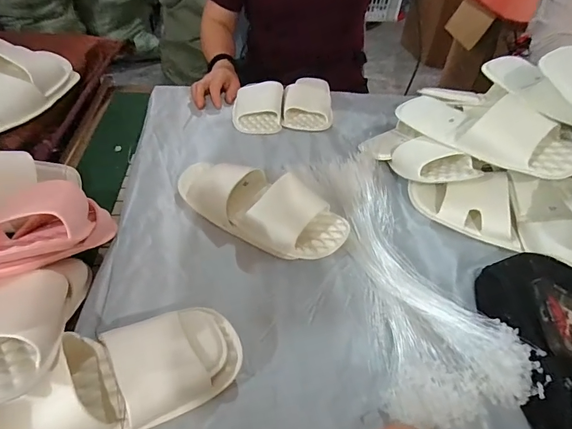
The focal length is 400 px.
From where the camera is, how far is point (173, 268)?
50.4cm

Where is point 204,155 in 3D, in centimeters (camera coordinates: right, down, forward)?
(-14.3, -10.2, 68.6)

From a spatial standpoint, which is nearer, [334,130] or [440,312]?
[440,312]

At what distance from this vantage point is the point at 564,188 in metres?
0.576

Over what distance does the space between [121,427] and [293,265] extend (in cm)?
26.4

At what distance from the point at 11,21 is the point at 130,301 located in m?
2.054

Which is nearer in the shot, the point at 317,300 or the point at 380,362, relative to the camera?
the point at 380,362

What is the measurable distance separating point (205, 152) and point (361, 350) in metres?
0.422

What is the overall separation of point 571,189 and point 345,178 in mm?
306

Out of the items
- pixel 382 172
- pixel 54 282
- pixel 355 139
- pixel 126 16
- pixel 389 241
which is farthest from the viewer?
pixel 126 16

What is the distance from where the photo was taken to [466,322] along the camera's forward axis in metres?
0.433

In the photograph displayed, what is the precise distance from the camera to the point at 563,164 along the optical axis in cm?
56.3

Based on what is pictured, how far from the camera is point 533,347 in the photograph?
40.0cm

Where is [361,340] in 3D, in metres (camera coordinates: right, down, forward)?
(0.082, 0.139, 0.448)

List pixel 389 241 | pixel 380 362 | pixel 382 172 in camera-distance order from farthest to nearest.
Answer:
pixel 382 172 → pixel 389 241 → pixel 380 362

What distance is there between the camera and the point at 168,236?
0.542m

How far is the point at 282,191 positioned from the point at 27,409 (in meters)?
0.340

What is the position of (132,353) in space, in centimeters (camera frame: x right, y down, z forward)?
(-14.1, 12.7, 36.1)

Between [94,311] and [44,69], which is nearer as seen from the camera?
[94,311]

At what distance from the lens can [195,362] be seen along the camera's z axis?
373 mm

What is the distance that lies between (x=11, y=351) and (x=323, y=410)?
10.98 inches

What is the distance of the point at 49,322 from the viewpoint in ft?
1.049

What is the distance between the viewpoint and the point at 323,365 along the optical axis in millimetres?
427
